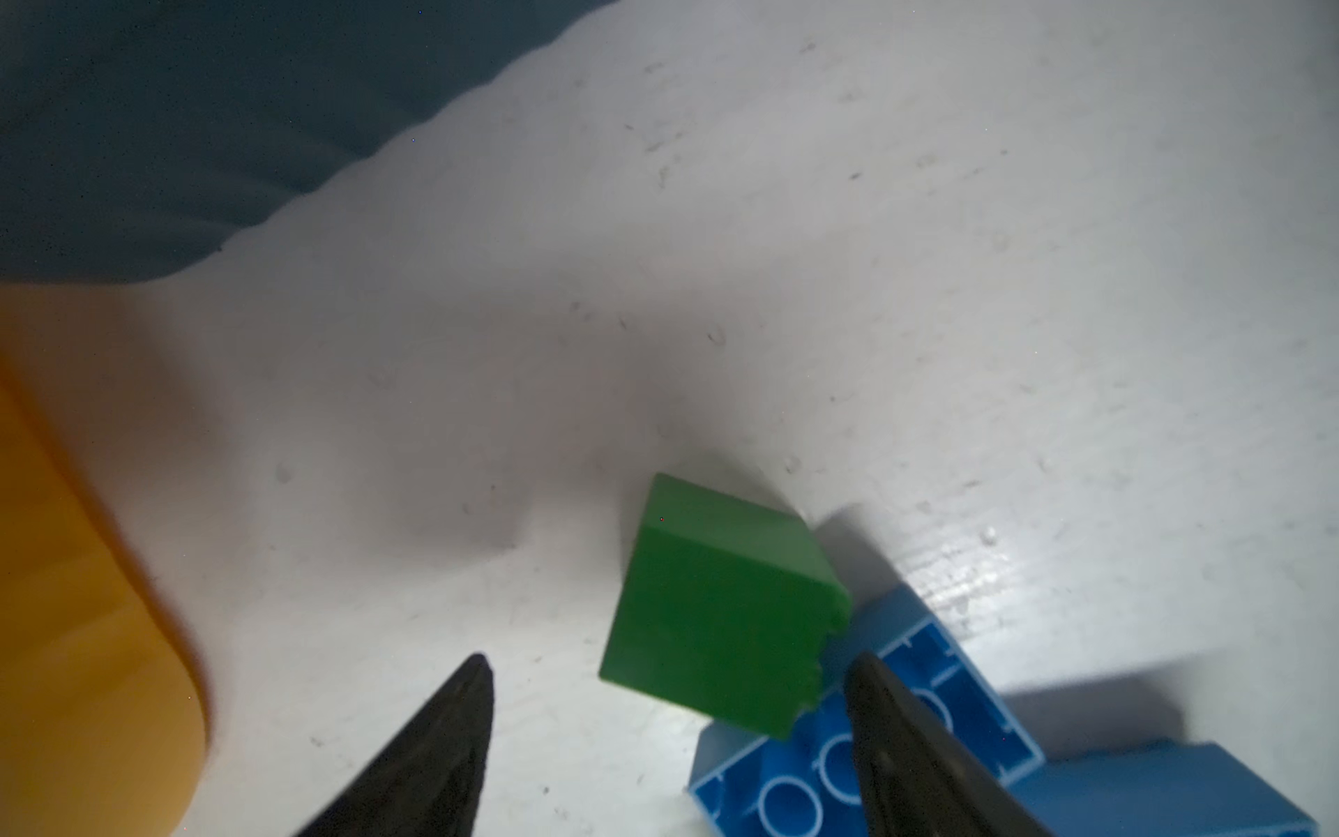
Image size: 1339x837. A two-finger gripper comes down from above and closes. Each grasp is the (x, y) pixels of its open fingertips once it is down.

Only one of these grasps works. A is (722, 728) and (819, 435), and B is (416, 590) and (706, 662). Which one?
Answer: A

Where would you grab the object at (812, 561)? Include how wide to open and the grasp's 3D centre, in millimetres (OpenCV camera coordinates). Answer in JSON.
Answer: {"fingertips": [[568, 552], [879, 617]], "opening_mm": 74, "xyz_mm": [13, 39, 111]}

